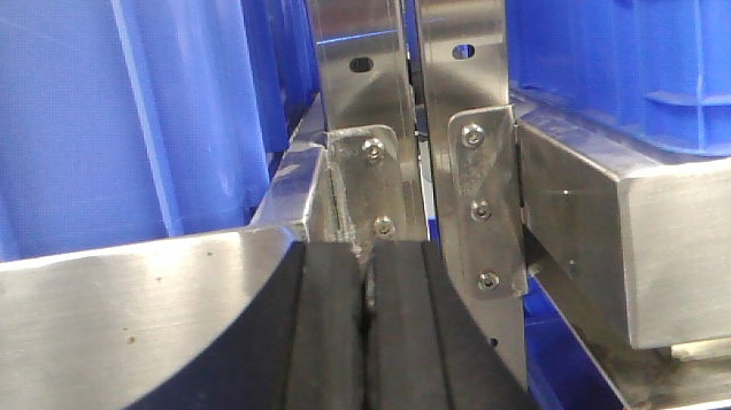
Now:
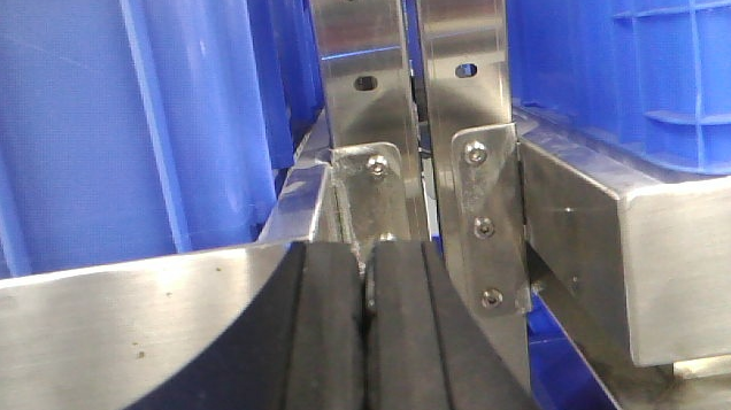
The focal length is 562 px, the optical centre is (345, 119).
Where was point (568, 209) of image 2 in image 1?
[566, 192]
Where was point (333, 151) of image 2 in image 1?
[328, 133]
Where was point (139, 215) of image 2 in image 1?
[129, 199]
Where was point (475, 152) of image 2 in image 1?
[472, 134]
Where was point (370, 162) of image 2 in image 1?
[366, 145]
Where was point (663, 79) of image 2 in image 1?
[664, 60]
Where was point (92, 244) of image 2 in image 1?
[82, 228]
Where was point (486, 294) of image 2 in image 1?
[483, 277]
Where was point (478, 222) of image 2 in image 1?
[475, 205]
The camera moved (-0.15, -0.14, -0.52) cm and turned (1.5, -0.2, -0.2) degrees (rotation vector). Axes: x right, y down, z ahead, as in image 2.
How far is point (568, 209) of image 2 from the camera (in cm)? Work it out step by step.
Same point in image 1: (566, 192)
Lens distortion: small
With the camera's turn undone = (566, 192) rotated by (-1.5, 0.2, 0.2) degrees = (569, 208)
Shift in x = 569 - 568 = 1 px, too small to triangulate
Depth by eye ≈ 27.3 cm
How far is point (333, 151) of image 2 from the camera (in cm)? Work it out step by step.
Same point in image 1: (328, 133)
Lens distortion: small
With the camera's turn undone = (328, 133) rotated by (-1.5, 0.2, 0.2) degrees = (330, 148)
Shift in x = 330 - 333 = -3 px, too small to triangulate
Depth by eye ≈ 32.2 cm
